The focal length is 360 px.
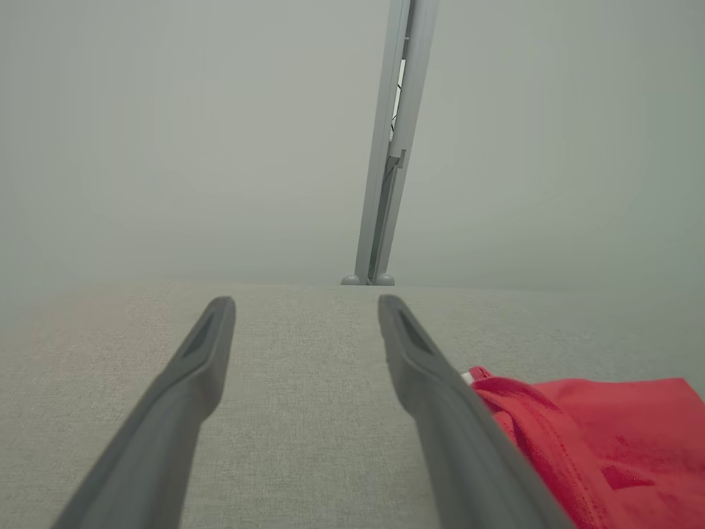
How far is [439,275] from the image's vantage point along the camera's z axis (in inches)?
33.12

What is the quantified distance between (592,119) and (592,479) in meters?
0.73

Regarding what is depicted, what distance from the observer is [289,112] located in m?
0.64

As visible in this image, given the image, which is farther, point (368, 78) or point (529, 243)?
point (529, 243)

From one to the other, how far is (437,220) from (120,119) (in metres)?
0.64

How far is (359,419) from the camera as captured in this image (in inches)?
10.79

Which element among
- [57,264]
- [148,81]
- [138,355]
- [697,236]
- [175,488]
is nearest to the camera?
[175,488]

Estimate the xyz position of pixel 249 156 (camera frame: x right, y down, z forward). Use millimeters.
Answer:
(-193, -204, 664)

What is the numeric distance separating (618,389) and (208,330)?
0.29m

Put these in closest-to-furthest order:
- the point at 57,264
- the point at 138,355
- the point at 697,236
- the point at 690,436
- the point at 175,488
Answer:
1. the point at 175,488
2. the point at 690,436
3. the point at 138,355
4. the point at 57,264
5. the point at 697,236

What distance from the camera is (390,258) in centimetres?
81.2

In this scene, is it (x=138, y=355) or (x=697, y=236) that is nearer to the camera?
(x=138, y=355)

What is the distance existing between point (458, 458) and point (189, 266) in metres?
0.78

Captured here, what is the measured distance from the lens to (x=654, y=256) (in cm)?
86.4

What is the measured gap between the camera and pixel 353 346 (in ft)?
1.17

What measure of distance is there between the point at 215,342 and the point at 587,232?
0.92 meters

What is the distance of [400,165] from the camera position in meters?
0.72

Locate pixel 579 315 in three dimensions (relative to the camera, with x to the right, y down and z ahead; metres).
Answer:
(0.282, 0.064, 0.473)

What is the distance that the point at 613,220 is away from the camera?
0.81 metres

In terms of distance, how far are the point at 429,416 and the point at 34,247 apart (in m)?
0.93

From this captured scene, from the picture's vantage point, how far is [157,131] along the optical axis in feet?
2.04

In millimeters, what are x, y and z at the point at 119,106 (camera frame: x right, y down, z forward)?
(-411, -281, 596)

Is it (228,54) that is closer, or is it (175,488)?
(175,488)
